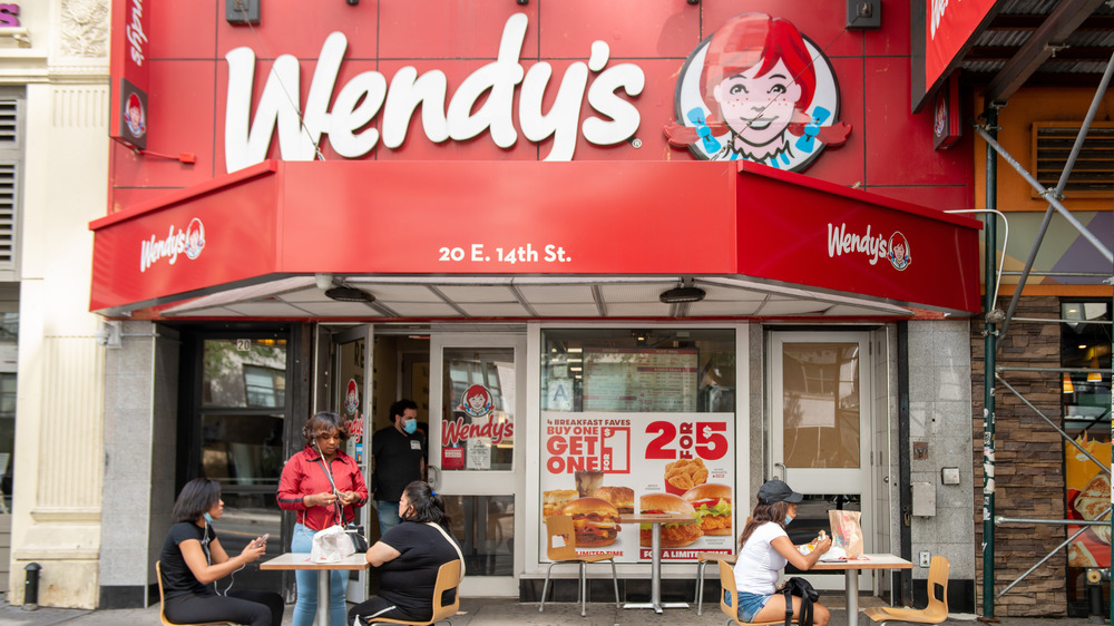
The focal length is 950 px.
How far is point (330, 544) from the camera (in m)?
5.93
